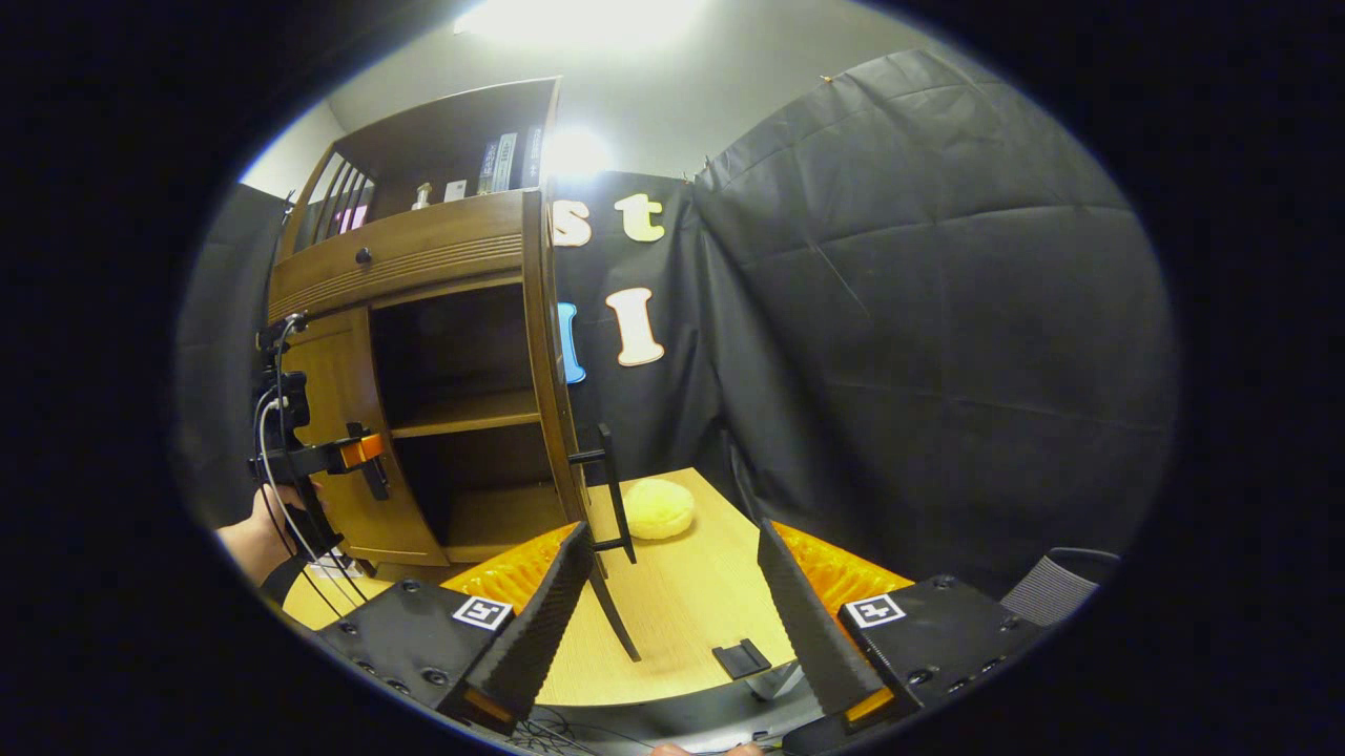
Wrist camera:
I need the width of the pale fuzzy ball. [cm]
It's about 14 cm across.
